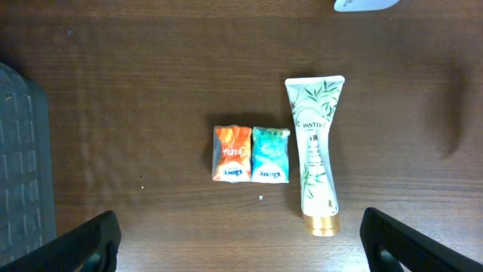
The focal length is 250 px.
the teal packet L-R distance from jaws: right 3.7 centimetres
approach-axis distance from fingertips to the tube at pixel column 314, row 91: 24.5 centimetres
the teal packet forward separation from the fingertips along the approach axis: 22.0 centimetres
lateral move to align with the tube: right 9.5 centimetres
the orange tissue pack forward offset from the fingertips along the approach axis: 21.8 centimetres
